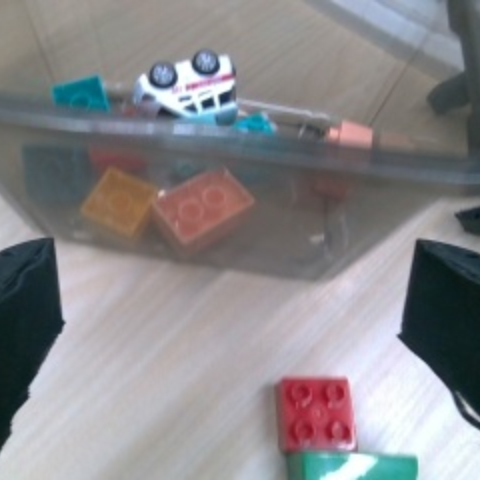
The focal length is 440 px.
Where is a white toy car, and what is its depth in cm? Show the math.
Location: (183, 91)
Endpoints: (140, 76), (235, 90)
Size in pixels = √((235 - 140)² + (90 - 76)²) = 96 px
True size ≈ 5.8 cm
Distance from the camera = focal length × true size / size in pixels = 440 × 5.8 / 96 = 26.6 cm
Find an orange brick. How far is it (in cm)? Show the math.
Location: (115, 207)
Endpoints: (95, 189), (148, 216)
Size in pixels = √((148 - 95)² + (216 - 189)²) = 59 px
True size ≈ 2.8 cm
Distance from the camera = focal length × true size / size in pixels = 440 × 2.8 / 59 = 20.9 cm
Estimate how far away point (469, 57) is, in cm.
17.8
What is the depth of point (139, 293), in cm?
24.4
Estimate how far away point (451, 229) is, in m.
0.266
